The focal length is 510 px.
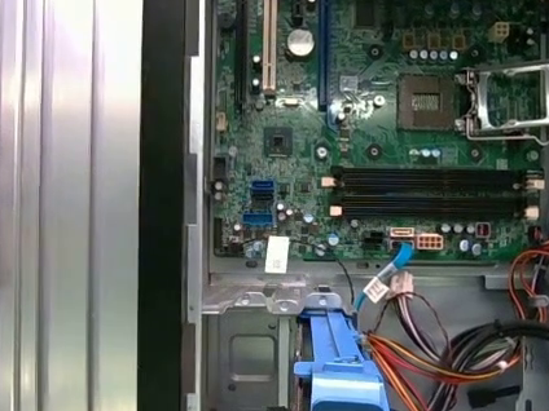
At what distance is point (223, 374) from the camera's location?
38.9 centimetres

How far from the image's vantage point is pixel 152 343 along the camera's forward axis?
22.4 cm

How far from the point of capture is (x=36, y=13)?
1.382 feet

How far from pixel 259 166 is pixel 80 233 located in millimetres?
152

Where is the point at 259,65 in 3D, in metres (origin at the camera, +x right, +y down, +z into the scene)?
(-0.010, -0.102, 0.382)

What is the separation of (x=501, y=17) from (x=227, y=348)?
326 mm

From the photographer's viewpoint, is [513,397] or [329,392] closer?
[329,392]

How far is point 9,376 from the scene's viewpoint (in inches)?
15.93

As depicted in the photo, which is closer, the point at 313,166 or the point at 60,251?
the point at 313,166

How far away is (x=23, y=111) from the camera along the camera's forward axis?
1.370 ft

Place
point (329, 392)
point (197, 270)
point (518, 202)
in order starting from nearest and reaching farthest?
1. point (329, 392)
2. point (197, 270)
3. point (518, 202)

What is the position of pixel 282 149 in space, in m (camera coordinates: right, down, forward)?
(0.007, -0.041, 0.383)

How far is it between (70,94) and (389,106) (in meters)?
0.248

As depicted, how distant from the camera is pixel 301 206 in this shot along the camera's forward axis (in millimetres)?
380

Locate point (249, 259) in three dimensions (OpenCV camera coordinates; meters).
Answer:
(-0.018, 0.041, 0.386)

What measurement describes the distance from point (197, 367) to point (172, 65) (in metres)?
0.135

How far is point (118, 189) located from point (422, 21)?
0.872 feet

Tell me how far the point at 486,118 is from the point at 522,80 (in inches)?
1.76

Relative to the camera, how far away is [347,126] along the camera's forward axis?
38.3 cm

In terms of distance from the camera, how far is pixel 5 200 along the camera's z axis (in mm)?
414

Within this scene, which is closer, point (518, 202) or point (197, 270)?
point (197, 270)

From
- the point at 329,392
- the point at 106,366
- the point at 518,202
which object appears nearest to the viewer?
the point at 329,392

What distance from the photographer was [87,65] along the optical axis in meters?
0.417
